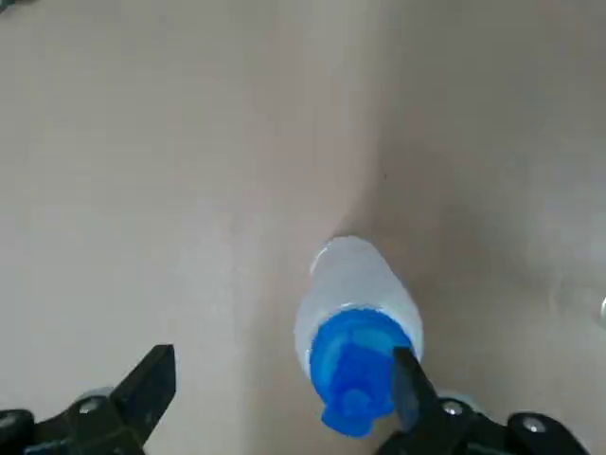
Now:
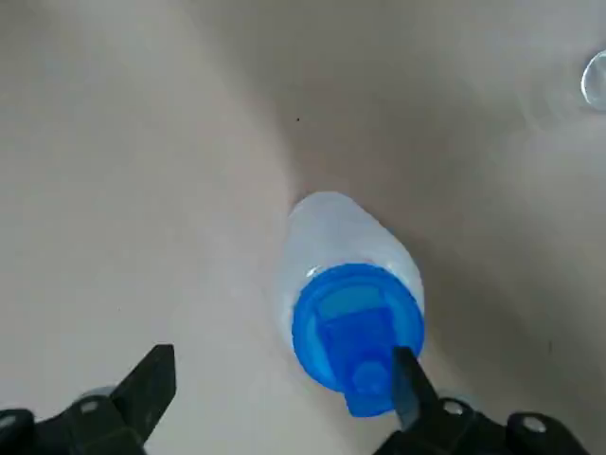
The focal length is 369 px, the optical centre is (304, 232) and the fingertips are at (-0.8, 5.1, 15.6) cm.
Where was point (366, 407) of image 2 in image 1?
[348, 426]
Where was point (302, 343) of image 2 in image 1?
[318, 359]
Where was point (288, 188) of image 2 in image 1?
[343, 219]
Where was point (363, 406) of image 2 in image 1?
[344, 424]
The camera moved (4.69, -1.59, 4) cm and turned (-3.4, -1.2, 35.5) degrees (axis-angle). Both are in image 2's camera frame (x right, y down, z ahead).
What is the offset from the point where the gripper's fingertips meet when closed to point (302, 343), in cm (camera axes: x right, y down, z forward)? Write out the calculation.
In image 1: (318, 359)
Lens distortion: small
Without the rotation = (318, 359) rotated by (3.4, 1.2, -35.5) degrees = (389, 303)
Disparity in x = 389 − 302 = 87 px
Pixels from centre = 389 − 304 = 85 px
Depth = (focal length × move right − pixels from centre × move ahead) / disparity = (369 × 4.69 − 85 × 4) / 87 = (1730.61 − 340) / 87 = 1390.61 / 87 = 16.0 cm
Right of the camera = (x − centre x) × depth / focal length = (302 − 304) × 16.0 / 369 = -0.1 cm
Down from the camera = (y − centre y) × depth / focal length = (343 − 232) × 16.0 / 369 = 4.8 cm
From the fingertips = (right, down, depth) − fingertips = (-0.1, 4.8, 16.0) − (-0.8, 5.1, 15.6) = (0.7, -0.3, 0.4) cm
Between the fingers? yes
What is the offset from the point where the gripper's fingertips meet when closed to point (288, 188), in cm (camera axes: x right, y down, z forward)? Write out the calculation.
In image 1: (343, 219)
Lens distortion: small
Without the rotation = (343, 219) rotated by (3.4, 1.2, -35.5) degrees = (329, 176)
Disparity in x = 329 − 288 = 41 px
Pixels from centre = 329 − 304 = 25 px
Depth = (focal length × move right − pixels from centre × move ahead) / disparity = (369 × 4.69 − 25 × 4) / 41 = (1730.61 − 100) / 41 = 1630.61 / 41 = 39.8 cm
Right of the camera = (x − centre x) × depth / focal length = (288 − 304) × 39.8 / 369 = -1.7 cm
Down from the camera = (y − centre y) × depth / focal length = (188 − 232) × 39.8 / 369 = -4.7 cm
From the fingertips = (right, down, depth) − fingertips = (-1.7, -4.7, 39.8) − (-0.8, 5.1, 15.6) = (-0.9, -9.8, 24.2) cm
Between the fingers? no
